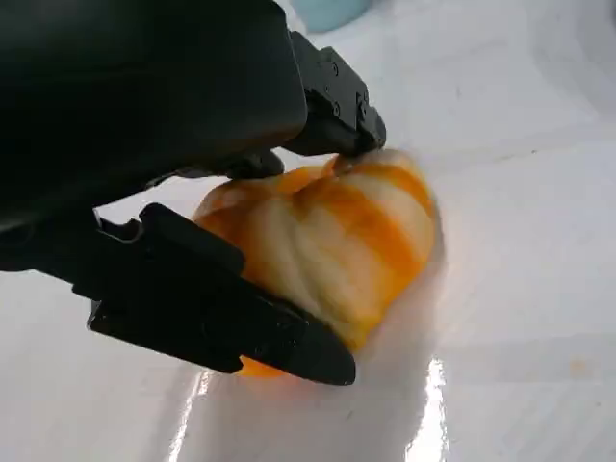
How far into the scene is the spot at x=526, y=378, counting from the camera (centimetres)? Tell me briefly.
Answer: It's roughly 11.0 cm from the lens.
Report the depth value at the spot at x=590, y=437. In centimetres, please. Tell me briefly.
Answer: Somewhere near 9.6 cm.
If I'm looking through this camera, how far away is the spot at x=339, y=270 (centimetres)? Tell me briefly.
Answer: Around 12.3 cm.
